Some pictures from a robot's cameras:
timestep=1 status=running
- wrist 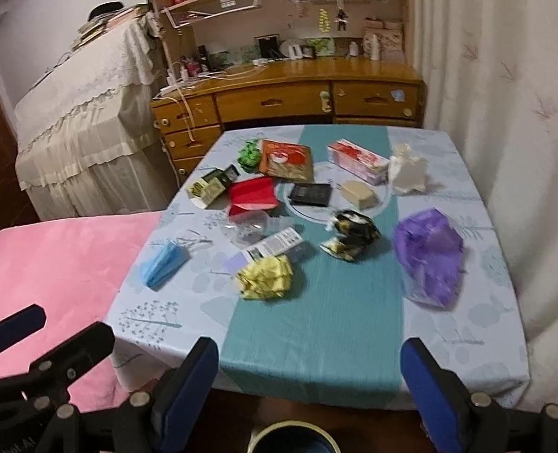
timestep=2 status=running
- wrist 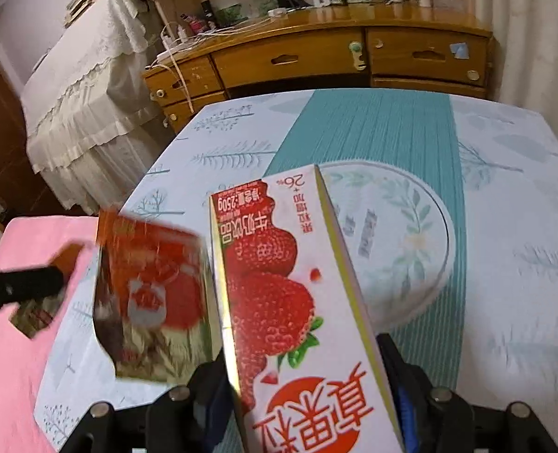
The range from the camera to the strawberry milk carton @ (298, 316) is 8.7 centimetres.
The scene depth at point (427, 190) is 25.9 centimetres.
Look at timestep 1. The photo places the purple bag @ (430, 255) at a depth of 34.1 centimetres.
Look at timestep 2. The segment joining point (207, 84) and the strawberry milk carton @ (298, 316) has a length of 99.4 centimetres.
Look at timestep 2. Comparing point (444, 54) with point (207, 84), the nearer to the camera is point (444, 54).
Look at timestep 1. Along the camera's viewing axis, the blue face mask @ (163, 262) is 43.6 centimetres out.
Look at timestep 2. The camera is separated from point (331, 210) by 10.7 centimetres.
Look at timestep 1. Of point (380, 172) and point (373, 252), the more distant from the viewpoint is point (380, 172).
